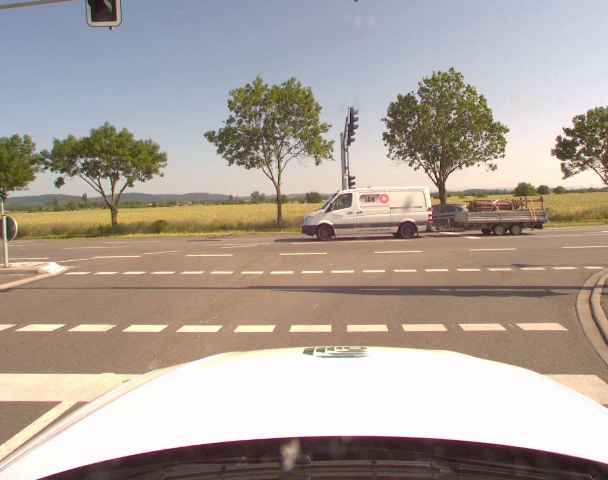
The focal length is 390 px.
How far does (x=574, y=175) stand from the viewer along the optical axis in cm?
3265

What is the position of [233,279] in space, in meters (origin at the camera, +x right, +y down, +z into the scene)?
(-1.41, 0.78, 8.24)

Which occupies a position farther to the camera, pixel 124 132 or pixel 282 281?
pixel 124 132

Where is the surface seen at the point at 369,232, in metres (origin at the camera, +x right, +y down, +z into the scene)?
(2.93, -0.36, 17.18)

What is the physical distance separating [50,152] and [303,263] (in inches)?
1177

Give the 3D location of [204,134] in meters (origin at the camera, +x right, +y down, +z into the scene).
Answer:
(-7.78, -8.30, 30.80)

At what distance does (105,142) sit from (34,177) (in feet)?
37.1

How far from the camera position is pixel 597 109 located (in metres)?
30.4

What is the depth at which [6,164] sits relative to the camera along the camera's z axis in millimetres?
34581

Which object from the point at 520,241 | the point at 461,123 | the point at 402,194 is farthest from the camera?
the point at 461,123

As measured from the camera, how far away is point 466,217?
17621mm

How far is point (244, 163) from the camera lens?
3529 cm

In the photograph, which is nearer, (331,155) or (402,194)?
(402,194)

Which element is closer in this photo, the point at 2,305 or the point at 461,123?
the point at 2,305

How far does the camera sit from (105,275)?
30.8ft

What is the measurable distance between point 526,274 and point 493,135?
91.8ft

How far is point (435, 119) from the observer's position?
31875mm

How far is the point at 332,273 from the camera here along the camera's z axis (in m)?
8.62

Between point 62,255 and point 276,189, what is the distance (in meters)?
20.1

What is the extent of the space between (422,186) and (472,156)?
47.9ft

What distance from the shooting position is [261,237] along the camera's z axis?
2086 cm

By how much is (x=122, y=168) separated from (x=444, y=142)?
94.3 ft

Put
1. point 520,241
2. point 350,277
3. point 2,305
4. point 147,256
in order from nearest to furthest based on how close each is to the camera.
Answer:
1. point 2,305
2. point 350,277
3. point 147,256
4. point 520,241
